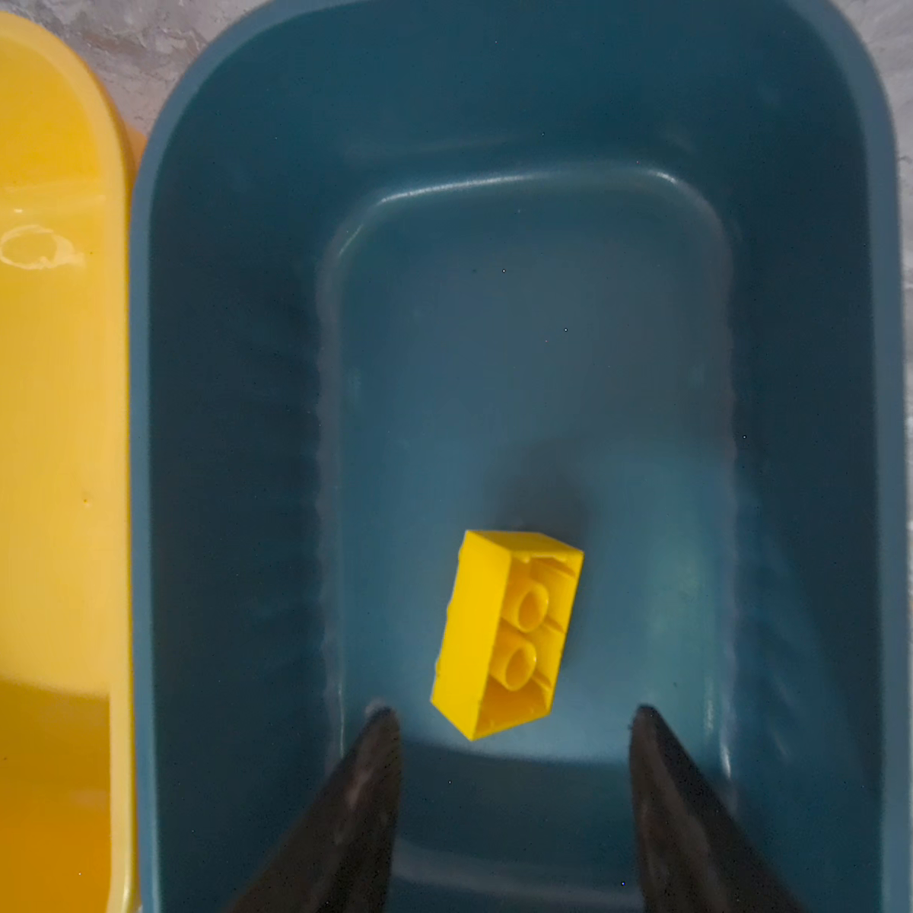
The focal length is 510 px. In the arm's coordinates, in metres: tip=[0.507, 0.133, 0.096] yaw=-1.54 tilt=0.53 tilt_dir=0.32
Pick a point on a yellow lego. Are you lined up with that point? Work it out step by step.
Yellow lego: pixel (508, 632)
Where the gripper would land: (531, 656)
Offset right in the image ≈ -0.006 m
Offset up in the image ≈ 0.007 m
Image right, in the arm's axes = (cos(yaw), sin(yaw)) = (cos(-1.54), sin(-1.54)) = (0.031, -1.000)
Image up, in the arm's axes = (-sin(yaw), cos(yaw)) = (1.000, 0.031)
Move = offset right * image right + offset up * image up = -0.006 * (0.031, -1.000) + 0.007 * (1.000, 0.031) = (0.007, 0.006) m
New position = tip + move = (0.507, 0.133) + (0.007, 0.006) = (0.514, 0.139) m
Distance to move = sqrt(0.007^2 + 0.006^2) = 0.009 m
Lined up (within 0.02 m)? 0.009 < 0.02, so yes
